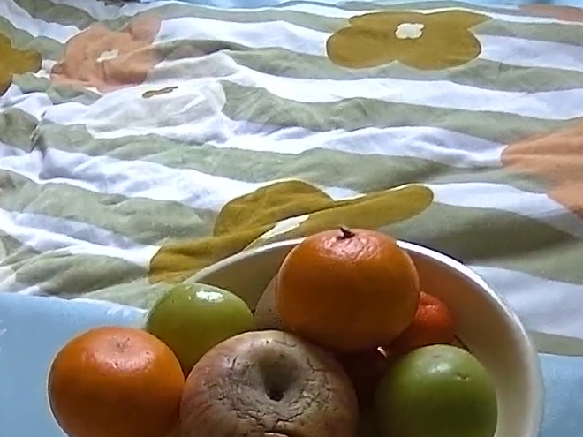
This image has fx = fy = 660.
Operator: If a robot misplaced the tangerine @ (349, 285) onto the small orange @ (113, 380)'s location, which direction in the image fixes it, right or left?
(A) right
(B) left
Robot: A
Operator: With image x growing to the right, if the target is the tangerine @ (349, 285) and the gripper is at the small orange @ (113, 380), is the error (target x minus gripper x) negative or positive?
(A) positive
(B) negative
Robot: A
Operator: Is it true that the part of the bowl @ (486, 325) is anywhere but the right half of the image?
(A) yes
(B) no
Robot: B
